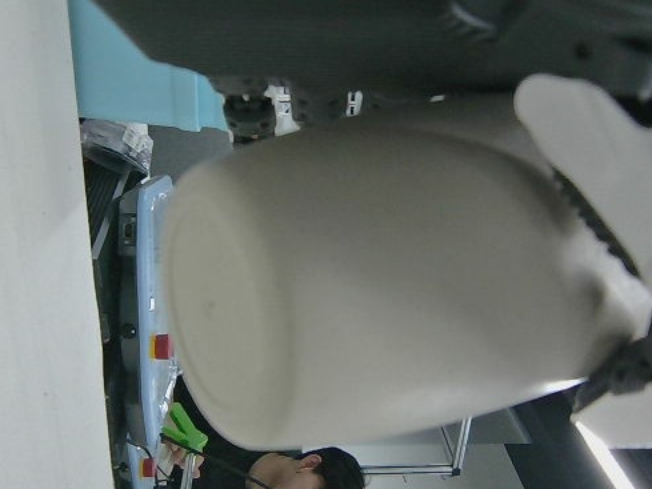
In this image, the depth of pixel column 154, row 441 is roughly 71 centimetres.
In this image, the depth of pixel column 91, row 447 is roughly 51 centimetres.
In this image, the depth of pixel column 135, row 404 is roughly 68 centimetres.
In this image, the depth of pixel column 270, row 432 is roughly 10 centimetres.
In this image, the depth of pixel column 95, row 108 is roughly 46 centimetres.
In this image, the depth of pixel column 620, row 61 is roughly 7 centimetres.
